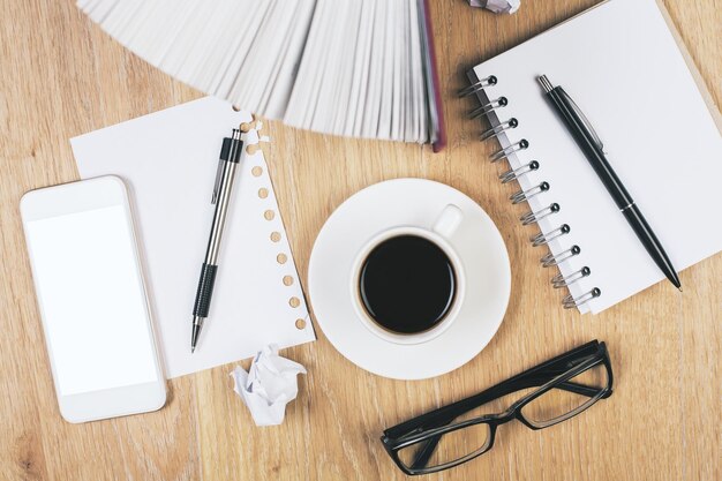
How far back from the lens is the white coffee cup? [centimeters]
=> roughly 50.8 centimetres
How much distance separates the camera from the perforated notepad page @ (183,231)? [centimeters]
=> roughly 55.0 centimetres
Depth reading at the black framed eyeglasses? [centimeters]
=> roughly 56.3 centimetres
